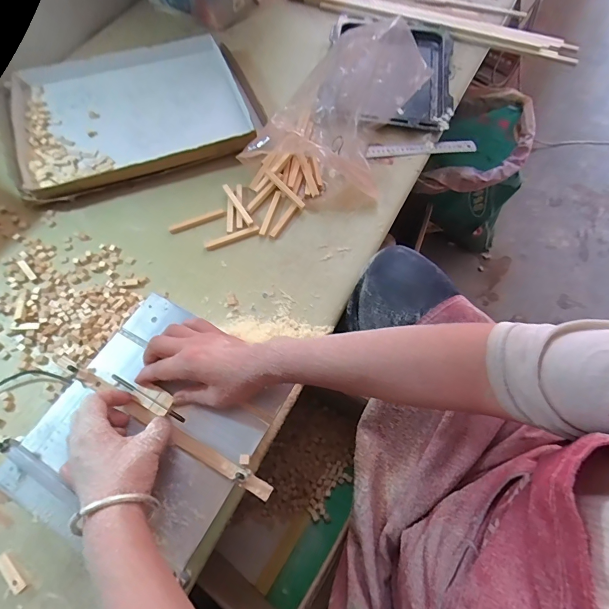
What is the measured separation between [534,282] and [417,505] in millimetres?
1284

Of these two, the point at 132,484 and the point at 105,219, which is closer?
the point at 132,484

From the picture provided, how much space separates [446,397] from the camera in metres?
0.337

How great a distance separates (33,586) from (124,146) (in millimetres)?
675

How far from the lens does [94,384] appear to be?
0.428 meters

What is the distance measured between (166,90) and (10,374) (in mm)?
600

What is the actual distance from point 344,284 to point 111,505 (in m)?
0.418

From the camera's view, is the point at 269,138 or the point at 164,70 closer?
the point at 269,138

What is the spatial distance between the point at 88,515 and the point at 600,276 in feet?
5.831

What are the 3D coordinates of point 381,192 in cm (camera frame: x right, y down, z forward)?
(14.1, -20.4, 68.1)

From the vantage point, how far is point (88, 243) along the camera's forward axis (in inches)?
24.77

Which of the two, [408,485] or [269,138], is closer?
[408,485]

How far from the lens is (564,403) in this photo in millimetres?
266

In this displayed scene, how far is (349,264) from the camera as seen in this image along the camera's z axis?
2.016 feet

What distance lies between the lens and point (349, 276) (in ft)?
1.968

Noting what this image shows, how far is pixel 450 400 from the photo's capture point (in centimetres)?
33.7

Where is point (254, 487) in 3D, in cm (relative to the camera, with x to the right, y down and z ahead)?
(-5.2, 19.2, 38.0)

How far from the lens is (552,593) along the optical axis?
0.212 m

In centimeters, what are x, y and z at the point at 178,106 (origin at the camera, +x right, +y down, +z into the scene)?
(-25.2, -39.6, 75.6)

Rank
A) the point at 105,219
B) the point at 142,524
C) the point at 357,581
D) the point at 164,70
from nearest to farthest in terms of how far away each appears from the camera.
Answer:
1. the point at 142,524
2. the point at 357,581
3. the point at 105,219
4. the point at 164,70

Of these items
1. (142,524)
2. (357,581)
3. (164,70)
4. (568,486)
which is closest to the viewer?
(568,486)

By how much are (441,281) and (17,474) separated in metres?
0.535

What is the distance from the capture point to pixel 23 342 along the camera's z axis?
21.27 inches
